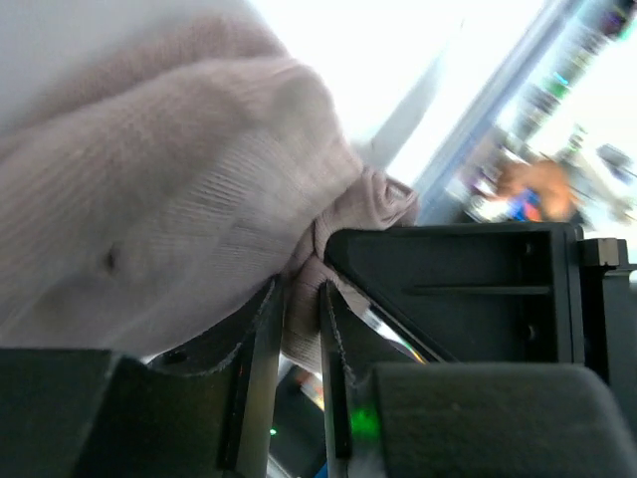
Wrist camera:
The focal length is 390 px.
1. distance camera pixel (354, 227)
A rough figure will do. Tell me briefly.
Around 14 centimetres.
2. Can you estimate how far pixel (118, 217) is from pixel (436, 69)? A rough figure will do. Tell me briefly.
The distance is about 15 centimetres.
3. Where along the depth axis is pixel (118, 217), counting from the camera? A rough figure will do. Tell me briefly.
It's roughly 7 centimetres from the lens.
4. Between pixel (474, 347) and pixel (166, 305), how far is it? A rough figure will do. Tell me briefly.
Estimated: 10 centimetres.
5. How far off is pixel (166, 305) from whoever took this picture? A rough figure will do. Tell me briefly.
It's roughly 11 centimetres from the lens.
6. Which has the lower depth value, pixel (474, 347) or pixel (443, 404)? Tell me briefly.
Pixel (443, 404), by the look of it.
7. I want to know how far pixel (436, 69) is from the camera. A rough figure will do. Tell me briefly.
About 17 centimetres.
